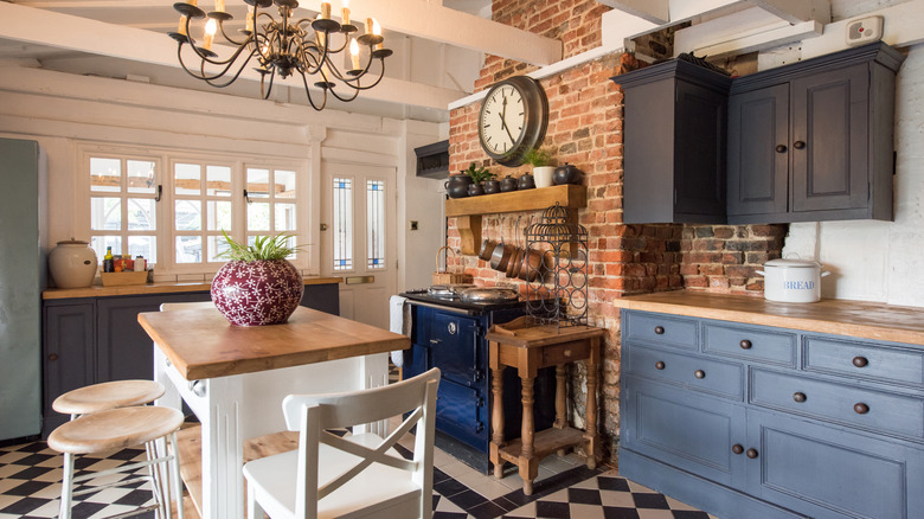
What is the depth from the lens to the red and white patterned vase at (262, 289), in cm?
212.3
